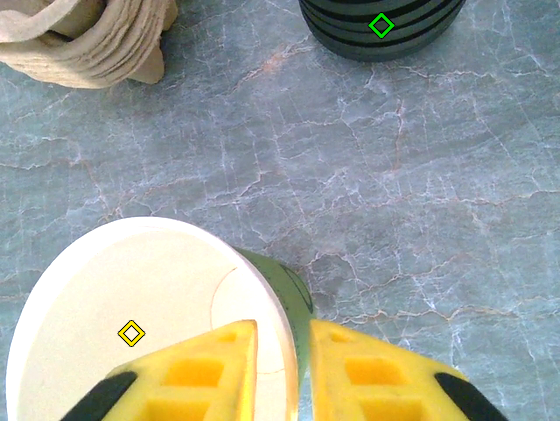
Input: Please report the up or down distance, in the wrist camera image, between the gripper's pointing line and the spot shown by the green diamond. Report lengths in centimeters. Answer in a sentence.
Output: Viewed through the wrist-mounted camera, the spot shown by the green diamond is displaced vertically from the gripper's boresight by 7.9 cm up.
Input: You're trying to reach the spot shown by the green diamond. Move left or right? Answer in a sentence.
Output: With respect to the fingers, the spot shown by the green diamond is located on the right.
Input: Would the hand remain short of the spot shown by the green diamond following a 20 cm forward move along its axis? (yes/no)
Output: No.
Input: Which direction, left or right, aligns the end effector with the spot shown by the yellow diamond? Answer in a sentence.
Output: To bring the tool in line with the spot shown by the yellow diamond, nudge it left.
